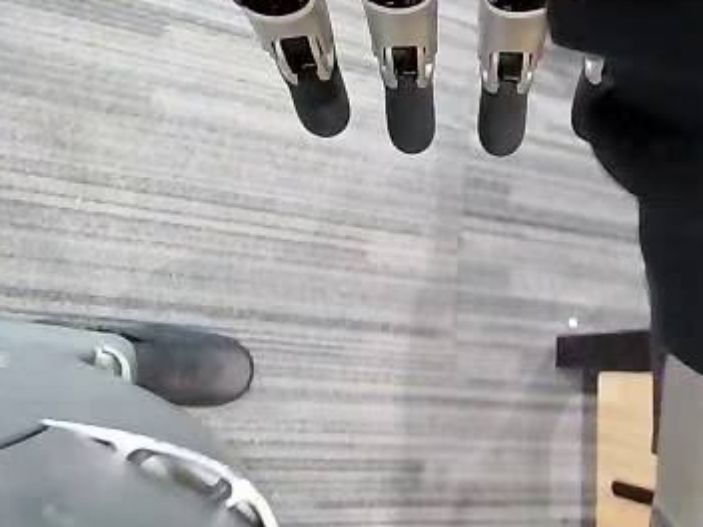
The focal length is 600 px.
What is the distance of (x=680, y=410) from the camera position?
0.074 meters

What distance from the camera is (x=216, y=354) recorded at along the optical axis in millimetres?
546

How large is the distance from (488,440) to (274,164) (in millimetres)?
342

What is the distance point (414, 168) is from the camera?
0.629 meters

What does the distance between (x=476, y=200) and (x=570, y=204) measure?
0.375 feet

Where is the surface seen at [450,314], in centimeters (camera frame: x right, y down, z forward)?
(10.1, 5.2, 60.8)

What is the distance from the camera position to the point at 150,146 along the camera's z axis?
0.588m

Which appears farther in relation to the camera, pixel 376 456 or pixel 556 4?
pixel 376 456

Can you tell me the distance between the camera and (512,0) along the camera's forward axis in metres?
0.139

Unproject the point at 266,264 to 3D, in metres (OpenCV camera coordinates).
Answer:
(-0.075, 0.002, 0.587)

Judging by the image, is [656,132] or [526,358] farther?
[526,358]

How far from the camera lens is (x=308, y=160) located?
2.002 ft

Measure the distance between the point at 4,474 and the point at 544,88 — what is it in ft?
2.082

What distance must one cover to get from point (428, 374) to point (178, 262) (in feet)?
0.820

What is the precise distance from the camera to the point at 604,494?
55.2 cm

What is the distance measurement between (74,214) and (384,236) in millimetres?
263

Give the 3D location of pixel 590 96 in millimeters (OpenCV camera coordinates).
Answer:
(31, -22, 75)

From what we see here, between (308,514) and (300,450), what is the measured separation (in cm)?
5.7

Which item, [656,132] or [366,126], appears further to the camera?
[366,126]

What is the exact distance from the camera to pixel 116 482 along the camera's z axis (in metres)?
0.199

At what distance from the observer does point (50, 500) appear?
18.1 centimetres
